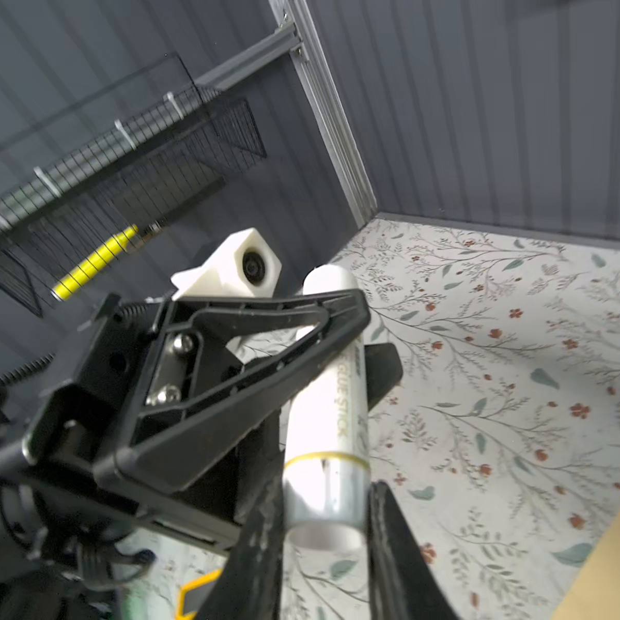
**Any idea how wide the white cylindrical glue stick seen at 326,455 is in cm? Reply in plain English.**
I'd estimate 2.3 centimetres.

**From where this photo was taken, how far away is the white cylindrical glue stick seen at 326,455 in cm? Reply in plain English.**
Maybe 9.1 centimetres.

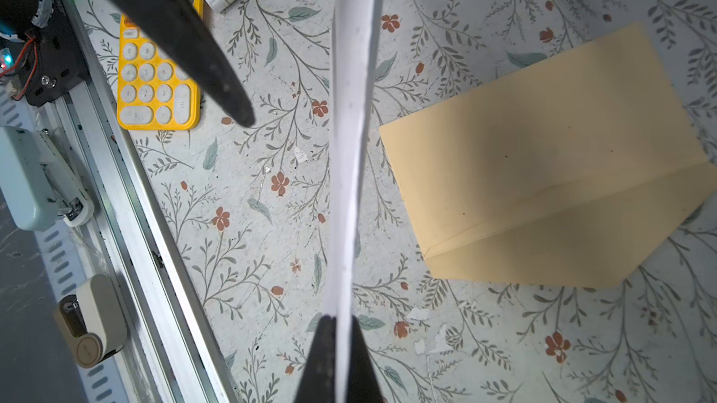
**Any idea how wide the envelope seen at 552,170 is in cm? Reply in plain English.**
I'd estimate 22.0 centimetres.

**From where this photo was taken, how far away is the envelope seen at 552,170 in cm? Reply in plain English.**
Maybe 24.5 centimetres.

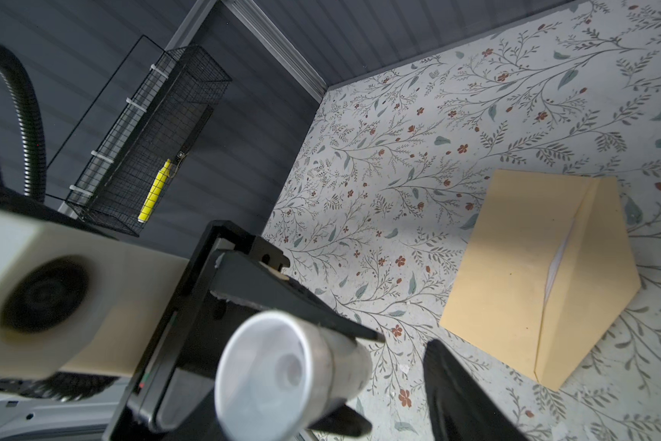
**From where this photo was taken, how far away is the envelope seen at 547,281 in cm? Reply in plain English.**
Maybe 28.2 centimetres.

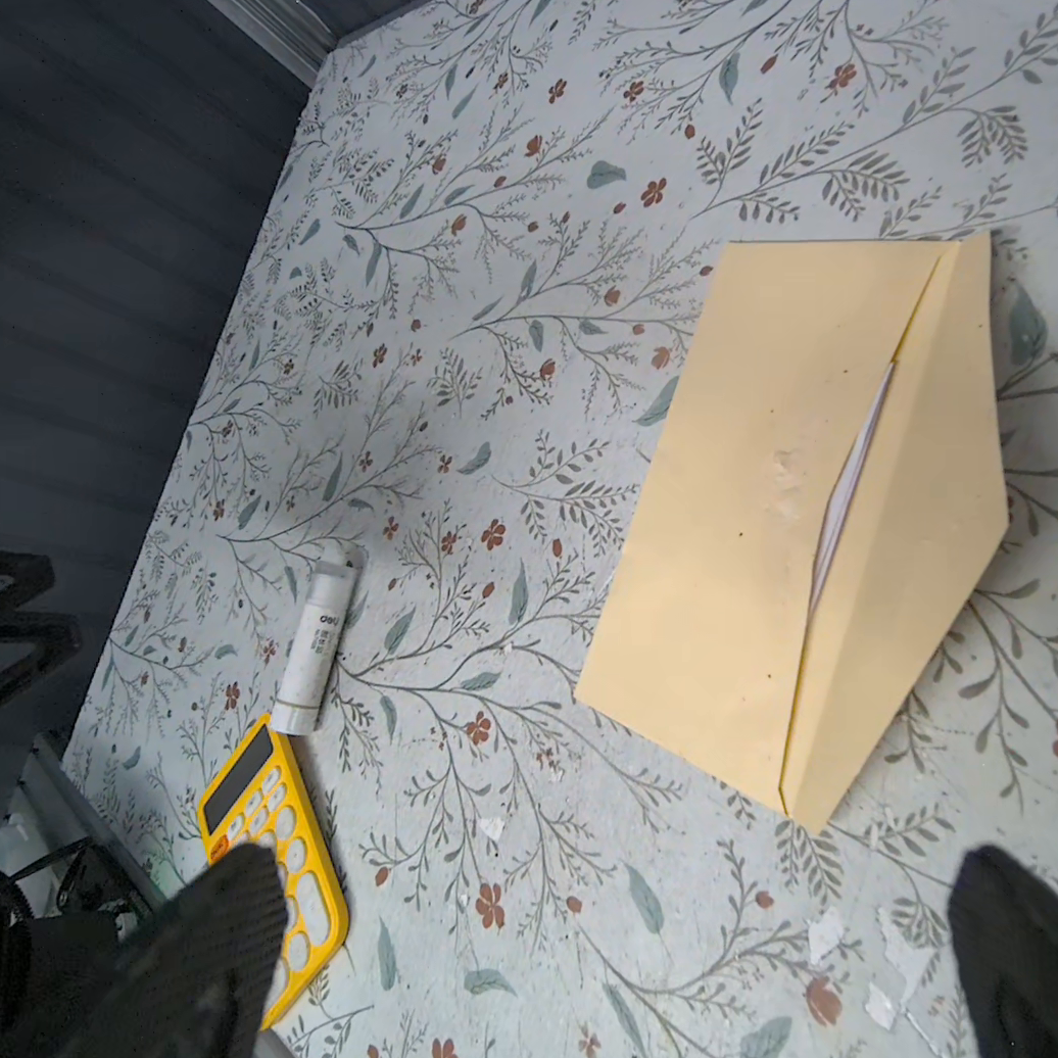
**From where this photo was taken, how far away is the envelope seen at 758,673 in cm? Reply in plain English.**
Maybe 27.0 centimetres.

